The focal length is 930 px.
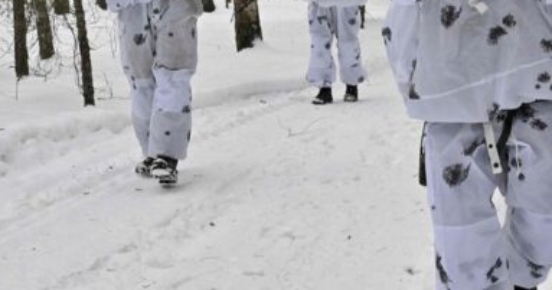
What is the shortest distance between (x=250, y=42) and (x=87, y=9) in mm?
11051

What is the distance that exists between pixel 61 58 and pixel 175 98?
8241mm

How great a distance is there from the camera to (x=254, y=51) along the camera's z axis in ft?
43.2

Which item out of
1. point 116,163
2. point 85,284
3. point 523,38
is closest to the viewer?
point 523,38

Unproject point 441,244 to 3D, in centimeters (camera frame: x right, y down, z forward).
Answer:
(57, 35, 320)

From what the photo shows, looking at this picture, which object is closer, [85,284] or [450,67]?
[450,67]

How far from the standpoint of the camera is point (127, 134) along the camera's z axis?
26.9 feet

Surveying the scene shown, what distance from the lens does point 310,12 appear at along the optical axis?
32.2 feet

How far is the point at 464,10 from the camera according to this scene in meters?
3.09

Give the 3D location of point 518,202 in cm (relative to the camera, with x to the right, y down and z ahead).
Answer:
(85, 21, 320)

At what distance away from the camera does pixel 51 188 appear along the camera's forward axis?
633cm

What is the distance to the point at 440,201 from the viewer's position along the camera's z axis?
10.4 ft

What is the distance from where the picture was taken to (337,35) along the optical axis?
9.73 m

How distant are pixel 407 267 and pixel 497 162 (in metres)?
1.44

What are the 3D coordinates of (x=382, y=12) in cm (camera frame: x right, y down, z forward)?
(245, -307, 2123)

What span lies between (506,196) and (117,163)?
4.21 meters

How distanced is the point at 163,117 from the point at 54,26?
27.1 ft

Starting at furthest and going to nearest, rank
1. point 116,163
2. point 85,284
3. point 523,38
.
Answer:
point 116,163
point 85,284
point 523,38

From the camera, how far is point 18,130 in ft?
25.2

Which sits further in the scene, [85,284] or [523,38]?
[85,284]

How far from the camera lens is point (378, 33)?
1624cm

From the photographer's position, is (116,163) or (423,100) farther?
(116,163)

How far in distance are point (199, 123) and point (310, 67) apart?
5.30 feet
